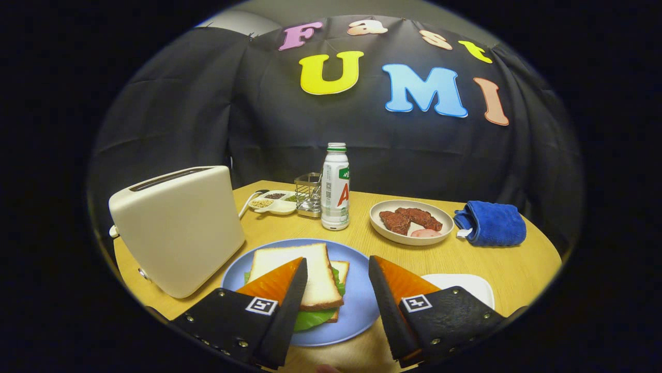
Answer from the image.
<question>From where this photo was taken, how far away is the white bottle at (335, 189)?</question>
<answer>341 millimeters.</answer>
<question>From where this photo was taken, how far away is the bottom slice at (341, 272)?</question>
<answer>216 millimeters.</answer>
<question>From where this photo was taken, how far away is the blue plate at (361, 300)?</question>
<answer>174 millimeters.</answer>
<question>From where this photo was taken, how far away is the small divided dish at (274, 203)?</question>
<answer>473 millimeters.</answer>
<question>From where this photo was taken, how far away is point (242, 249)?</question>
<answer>276 millimeters.</answer>
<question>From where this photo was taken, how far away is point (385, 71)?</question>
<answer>533 millimeters.</answer>
